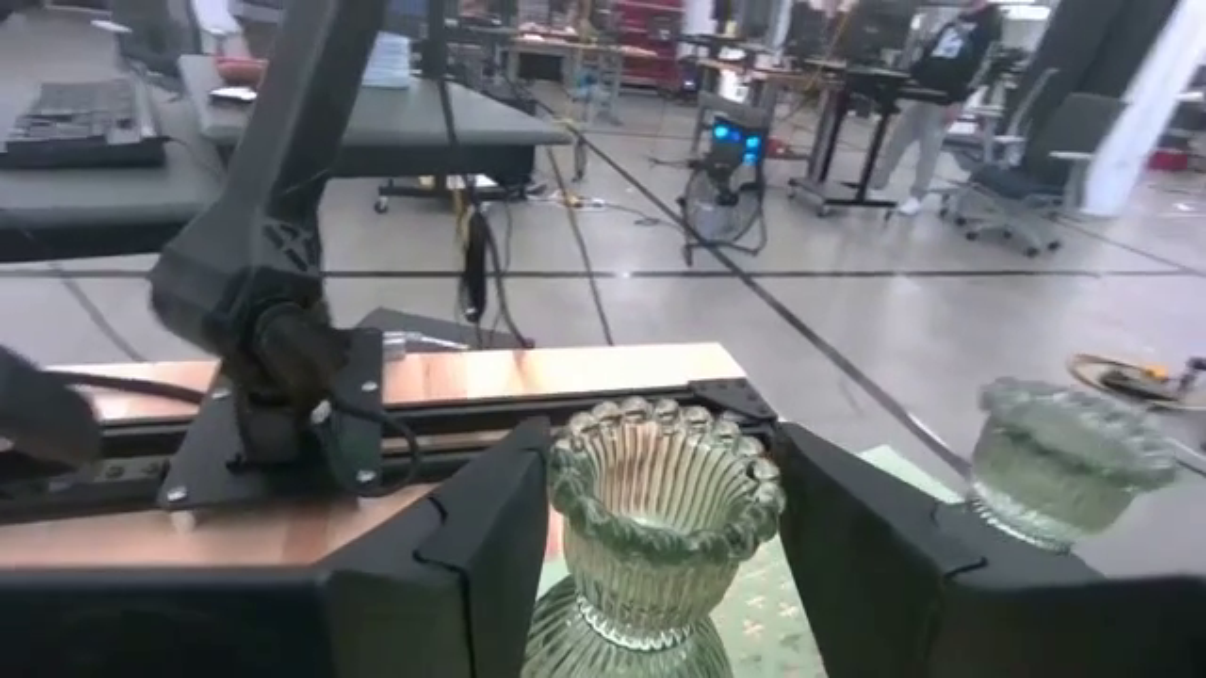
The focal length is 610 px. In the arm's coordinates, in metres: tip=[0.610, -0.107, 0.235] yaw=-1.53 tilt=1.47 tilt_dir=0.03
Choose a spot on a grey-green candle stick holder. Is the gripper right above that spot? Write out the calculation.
Grey-green candle stick holder: at (658, 509)
Spot straight below the gripper: (656, 488)
Offset right in the image ≈ 0.002 m
Offset up in the image ≈ 0.002 m
Image right, in the arm's axes = (cos(yaw), sin(yaw)) = (cos(-1.53), sin(-1.53)) = (0.041, -0.999)
Image up, in the arm's axes = (-sin(yaw), cos(yaw)) = (0.999, 0.041)
Move = offset right × image right + offset up × image up = 0.002 × (0.041, -0.999) + 0.002 × (0.999, 0.041) = (0.002, -0.002) m
Target = tip + move = (0.610, -0.107) + (0.002, -0.002) = (0.612, -0.109) m
Distance to move = √(0.002² + (-0.002)²) = 0.003 m
Lined up (within 0.02 m)? 0.003 < 0.02, so yes
